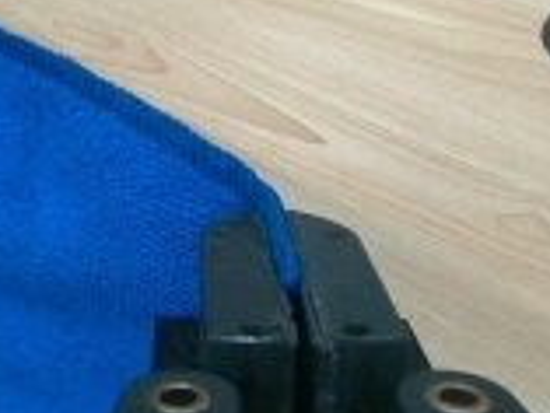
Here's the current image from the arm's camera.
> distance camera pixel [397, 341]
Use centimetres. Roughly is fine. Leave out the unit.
8
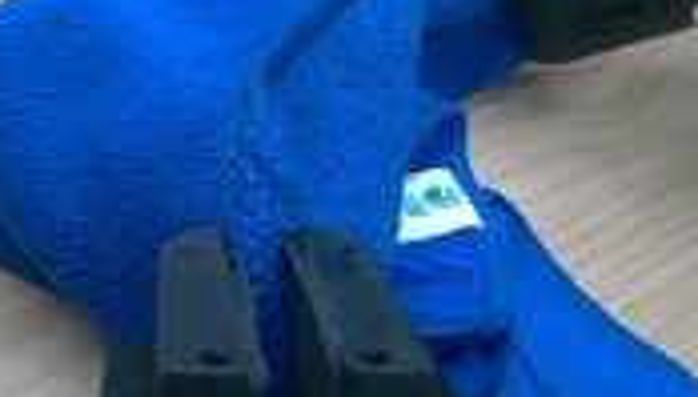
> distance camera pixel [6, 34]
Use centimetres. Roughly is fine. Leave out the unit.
15
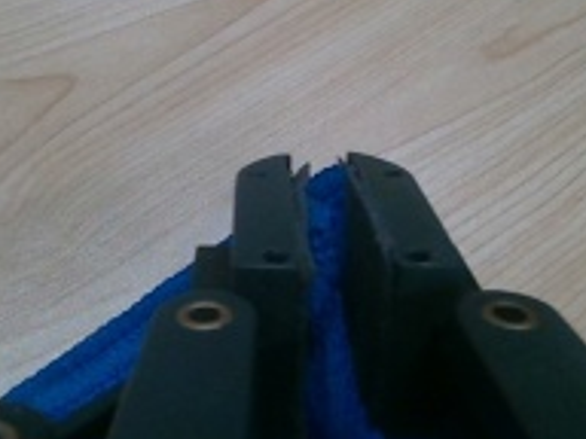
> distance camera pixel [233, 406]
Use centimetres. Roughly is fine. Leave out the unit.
6
